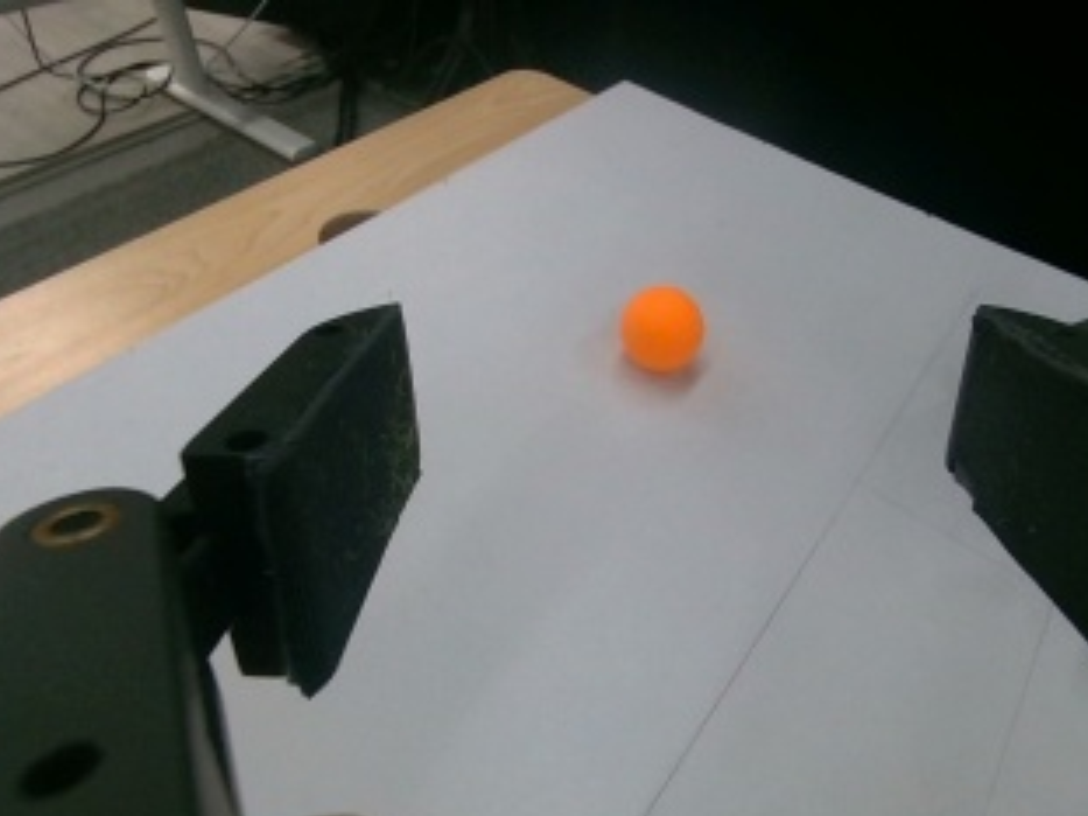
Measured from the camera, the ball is 0.349 metres away.
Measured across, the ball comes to 0.039 metres.
